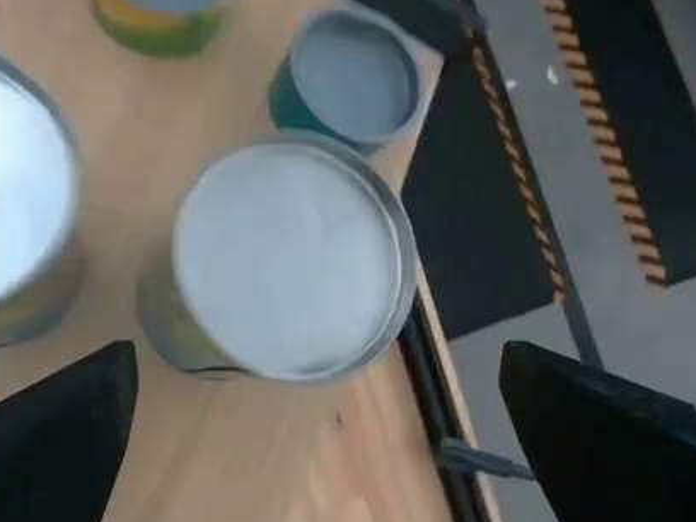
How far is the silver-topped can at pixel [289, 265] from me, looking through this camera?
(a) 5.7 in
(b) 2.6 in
(a)
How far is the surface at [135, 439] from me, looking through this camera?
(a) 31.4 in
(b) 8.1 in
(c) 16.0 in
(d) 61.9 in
(b)
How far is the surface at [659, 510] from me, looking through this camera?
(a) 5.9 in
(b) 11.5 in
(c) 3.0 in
(c)
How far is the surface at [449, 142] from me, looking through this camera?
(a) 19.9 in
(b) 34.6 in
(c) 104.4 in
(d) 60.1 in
(d)
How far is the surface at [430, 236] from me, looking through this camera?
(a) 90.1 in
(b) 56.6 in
(b)
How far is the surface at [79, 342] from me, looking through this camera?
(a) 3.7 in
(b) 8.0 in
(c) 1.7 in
(b)
